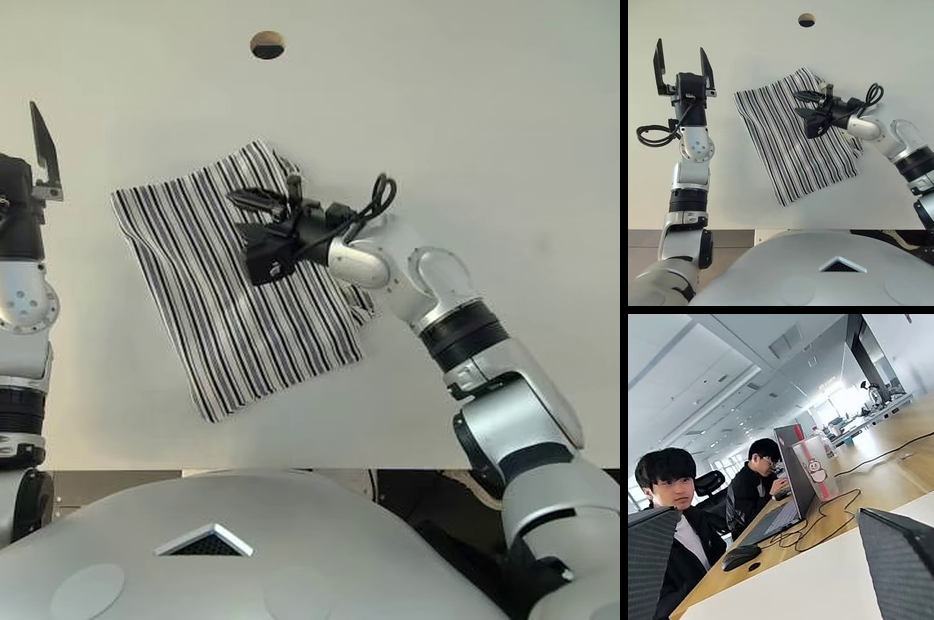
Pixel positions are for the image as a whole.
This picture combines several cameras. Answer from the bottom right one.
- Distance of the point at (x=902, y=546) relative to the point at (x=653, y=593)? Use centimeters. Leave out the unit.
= 7.2
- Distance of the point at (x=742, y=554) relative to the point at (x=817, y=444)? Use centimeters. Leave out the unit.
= 36.8
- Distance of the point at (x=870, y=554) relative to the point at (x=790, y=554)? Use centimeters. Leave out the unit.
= 50.9
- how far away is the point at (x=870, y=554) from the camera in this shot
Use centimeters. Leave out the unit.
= 8.9
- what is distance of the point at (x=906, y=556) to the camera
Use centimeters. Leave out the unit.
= 6.6
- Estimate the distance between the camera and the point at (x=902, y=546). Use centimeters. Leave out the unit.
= 6.7
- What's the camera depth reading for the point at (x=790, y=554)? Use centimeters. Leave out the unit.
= 57.1
